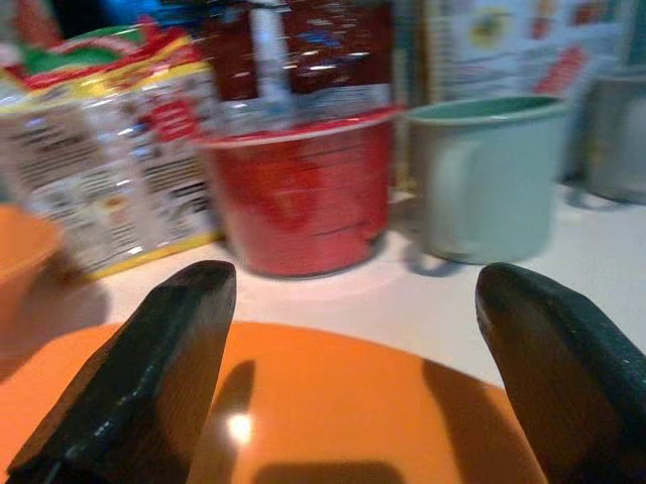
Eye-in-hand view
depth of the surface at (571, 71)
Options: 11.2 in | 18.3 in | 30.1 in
11.2 in
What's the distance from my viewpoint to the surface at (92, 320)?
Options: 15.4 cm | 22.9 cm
22.9 cm
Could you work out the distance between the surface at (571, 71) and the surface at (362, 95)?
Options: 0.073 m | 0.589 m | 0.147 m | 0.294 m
0.147 m
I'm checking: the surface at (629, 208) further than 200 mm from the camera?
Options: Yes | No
Yes
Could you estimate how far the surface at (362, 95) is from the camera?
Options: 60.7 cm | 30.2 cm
30.2 cm
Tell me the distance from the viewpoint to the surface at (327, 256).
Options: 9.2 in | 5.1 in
9.2 in
